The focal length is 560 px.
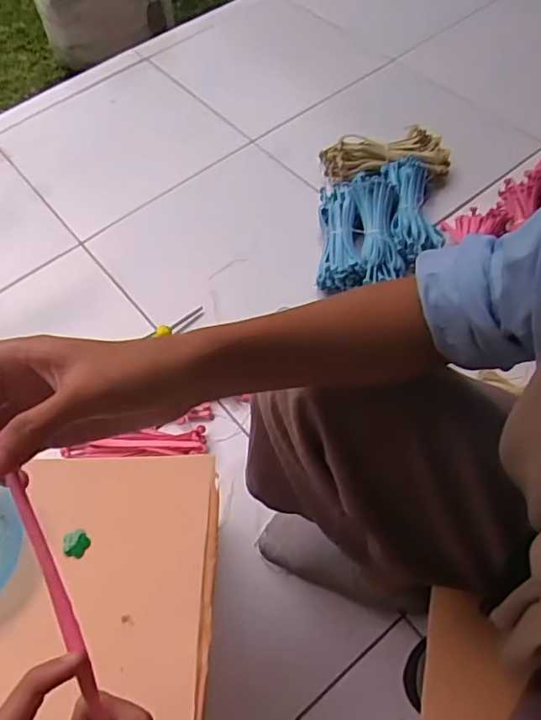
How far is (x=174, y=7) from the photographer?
1.73m

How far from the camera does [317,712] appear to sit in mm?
615

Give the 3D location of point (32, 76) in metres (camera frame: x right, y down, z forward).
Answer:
(-0.687, -0.818, 1.623)

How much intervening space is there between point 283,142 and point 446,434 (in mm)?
826

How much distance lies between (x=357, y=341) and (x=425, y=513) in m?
0.18

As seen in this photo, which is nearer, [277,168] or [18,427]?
[18,427]

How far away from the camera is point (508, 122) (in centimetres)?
108.9

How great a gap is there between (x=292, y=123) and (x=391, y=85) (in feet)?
0.82

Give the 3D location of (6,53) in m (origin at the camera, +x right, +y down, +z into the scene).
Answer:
(-0.798, -0.927, 1.699)

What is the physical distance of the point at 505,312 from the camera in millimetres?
333

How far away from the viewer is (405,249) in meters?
0.86

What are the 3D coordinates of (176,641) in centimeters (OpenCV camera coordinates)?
(-7.4, 22.3, 44.6)

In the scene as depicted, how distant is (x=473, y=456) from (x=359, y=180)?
22.91 inches

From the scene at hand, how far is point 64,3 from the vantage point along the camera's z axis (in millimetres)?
1355

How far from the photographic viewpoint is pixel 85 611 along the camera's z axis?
46.1 cm

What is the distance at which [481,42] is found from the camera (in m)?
1.23

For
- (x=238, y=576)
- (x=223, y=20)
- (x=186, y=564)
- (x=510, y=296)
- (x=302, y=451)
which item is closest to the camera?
(x=510, y=296)

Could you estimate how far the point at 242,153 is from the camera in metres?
1.06

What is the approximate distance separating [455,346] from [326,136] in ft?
3.08

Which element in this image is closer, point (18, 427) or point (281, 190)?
point (18, 427)

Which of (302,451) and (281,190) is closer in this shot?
(302,451)

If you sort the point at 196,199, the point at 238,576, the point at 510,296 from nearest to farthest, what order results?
the point at 510,296
the point at 238,576
the point at 196,199

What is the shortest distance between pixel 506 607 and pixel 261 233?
0.88 metres
